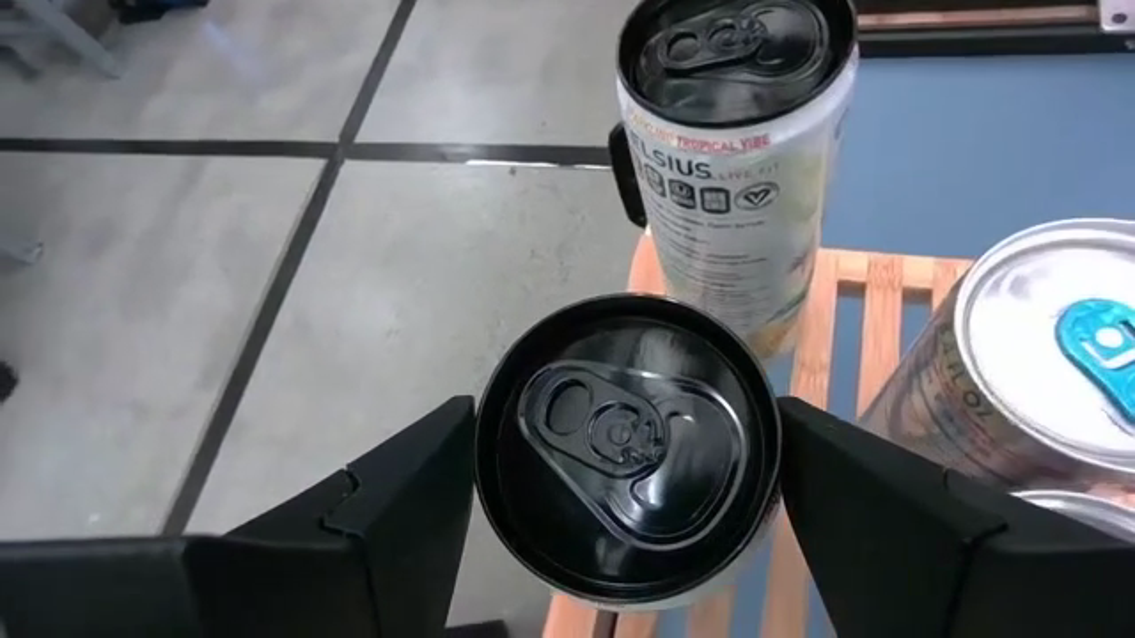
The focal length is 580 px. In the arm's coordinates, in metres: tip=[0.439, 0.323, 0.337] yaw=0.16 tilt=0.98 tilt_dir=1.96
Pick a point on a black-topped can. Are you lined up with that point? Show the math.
Black-topped can: pixel (625, 440)
Going straight down, the gripper lands at: (626, 424)
Error right in the picture ≈ 0.002 m
Error up in the picture ≈ -0.007 m
Picture right, in the arm's axes = (cos(yaw), sin(yaw)) = (cos(0.16), sin(0.16)) = (0.987, 0.159)
Picture up, in the arm's axes = (-sin(yaw), cos(yaw)) = (-0.159, 0.987)
Move = error right × picture right + error up × picture up = 0.002 × (0.987, 0.159) + (-0.007) × (-0.159, 0.987) = (0.003, -0.007) m
Target = tip + move = (0.439, 0.323) + (0.003, -0.007) = (0.442, 0.316) m
Distance to move = √(0.003² + (-0.007)²) = 0.008 m
Lined up (within 0.02 m)? 0.008 < 0.02, so yes
